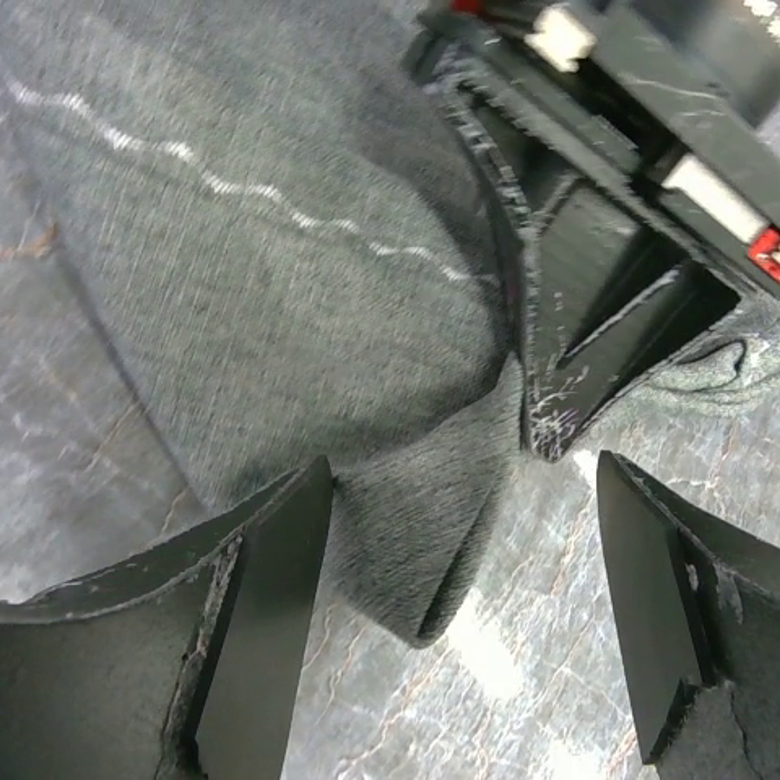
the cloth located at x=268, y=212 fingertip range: 3.7 inches
